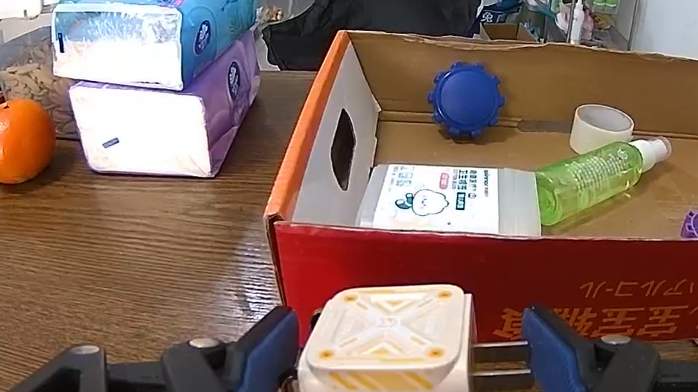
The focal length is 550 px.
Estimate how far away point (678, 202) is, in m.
0.339
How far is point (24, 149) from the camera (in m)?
0.310
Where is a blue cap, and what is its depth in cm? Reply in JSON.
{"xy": [466, 99], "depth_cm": 37.4}
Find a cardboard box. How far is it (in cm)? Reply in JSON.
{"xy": [618, 273], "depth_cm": 20.1}
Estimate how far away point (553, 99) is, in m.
0.404
